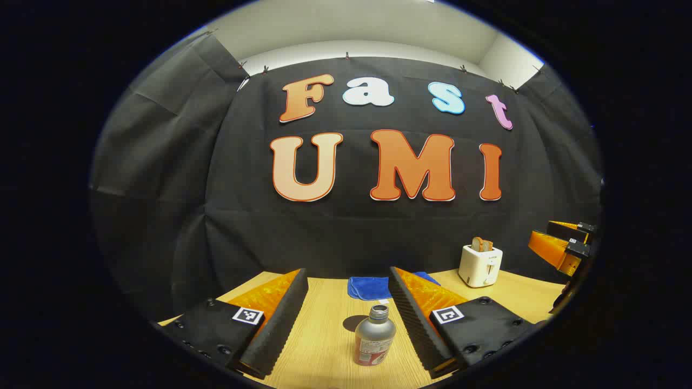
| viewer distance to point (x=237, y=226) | 58.3 centimeters |
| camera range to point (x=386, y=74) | 60.2 centimeters |
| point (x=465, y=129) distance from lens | 57.7 centimeters |
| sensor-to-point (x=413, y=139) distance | 58.2 centimeters |
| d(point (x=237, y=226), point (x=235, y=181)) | 20.6 centimeters |
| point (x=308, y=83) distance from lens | 60.6 centimeters |
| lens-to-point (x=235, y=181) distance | 59.0 centimeters |
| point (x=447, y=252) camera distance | 58.9 centimeters |
